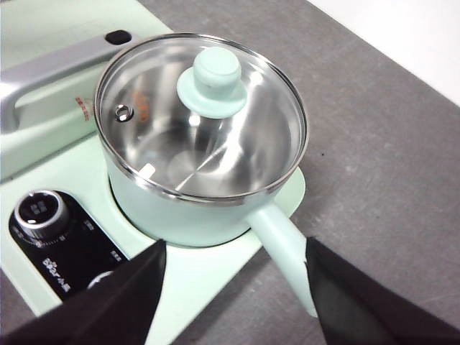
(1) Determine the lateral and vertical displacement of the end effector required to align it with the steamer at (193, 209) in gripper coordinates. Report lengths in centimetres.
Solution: 3 centimetres to the left; 3 centimetres down
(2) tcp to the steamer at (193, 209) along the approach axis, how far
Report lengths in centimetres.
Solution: Approx. 8 centimetres
